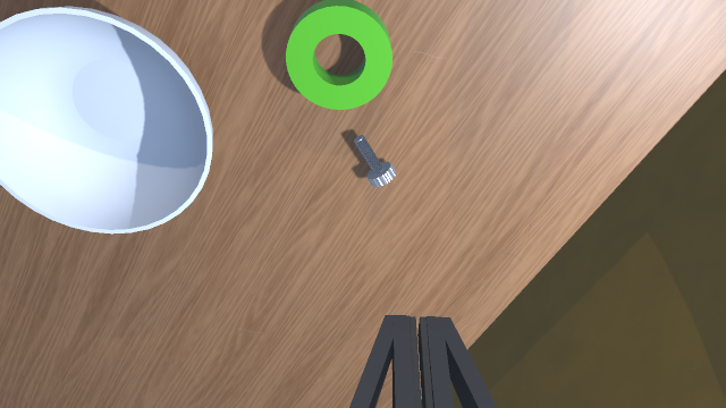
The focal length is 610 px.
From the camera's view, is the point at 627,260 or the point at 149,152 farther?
the point at 627,260

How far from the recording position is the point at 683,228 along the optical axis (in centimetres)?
53.4

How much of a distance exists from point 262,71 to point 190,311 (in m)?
0.216

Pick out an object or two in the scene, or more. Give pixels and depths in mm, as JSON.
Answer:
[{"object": "bolt", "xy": [377, 168], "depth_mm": 415}, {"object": "bowl", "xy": [99, 121], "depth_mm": 407}]

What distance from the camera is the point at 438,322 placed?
112 millimetres

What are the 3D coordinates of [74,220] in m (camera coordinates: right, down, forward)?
(-0.185, 0.011, 0.394)

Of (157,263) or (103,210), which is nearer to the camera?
(103,210)

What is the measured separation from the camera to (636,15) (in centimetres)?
37.5

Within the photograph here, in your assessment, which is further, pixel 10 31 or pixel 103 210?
pixel 103 210

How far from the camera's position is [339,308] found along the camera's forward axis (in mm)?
498

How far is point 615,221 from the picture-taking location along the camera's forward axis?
24.36 inches

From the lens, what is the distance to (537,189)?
0.440 meters

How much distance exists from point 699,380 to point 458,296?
0.607 ft

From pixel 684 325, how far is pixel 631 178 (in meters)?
0.186

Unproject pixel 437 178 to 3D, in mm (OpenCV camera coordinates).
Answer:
(53, -18, 434)

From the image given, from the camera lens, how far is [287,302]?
1.620 feet

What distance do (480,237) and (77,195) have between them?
0.284 metres

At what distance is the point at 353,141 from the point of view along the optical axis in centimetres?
41.9
